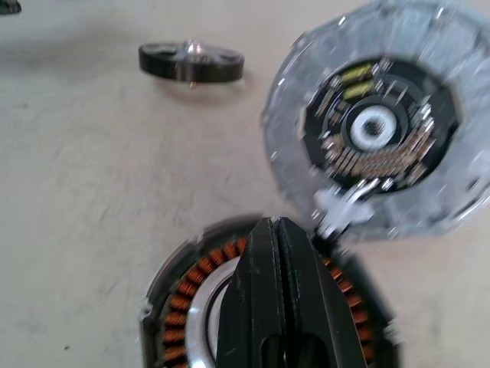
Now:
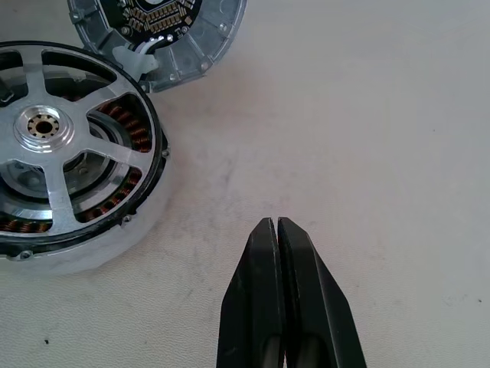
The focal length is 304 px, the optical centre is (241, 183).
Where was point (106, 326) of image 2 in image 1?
out of view
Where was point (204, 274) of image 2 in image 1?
out of view
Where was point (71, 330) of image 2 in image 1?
out of view
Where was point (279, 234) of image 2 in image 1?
on the gripper
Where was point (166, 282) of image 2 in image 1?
out of view
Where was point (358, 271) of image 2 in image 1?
out of view
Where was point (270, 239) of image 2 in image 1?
on the gripper
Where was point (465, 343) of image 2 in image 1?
out of view
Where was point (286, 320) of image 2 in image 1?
on the gripper
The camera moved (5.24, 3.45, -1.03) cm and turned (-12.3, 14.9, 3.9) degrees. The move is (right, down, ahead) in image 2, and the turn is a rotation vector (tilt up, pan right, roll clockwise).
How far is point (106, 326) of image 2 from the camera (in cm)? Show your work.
Same point in image 1: out of view, so can't triangulate
Estimated depth ~ 11.5 cm
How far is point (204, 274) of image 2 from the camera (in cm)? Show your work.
Same point in image 1: out of view, so can't triangulate
Estimated depth ~ 13.1 cm
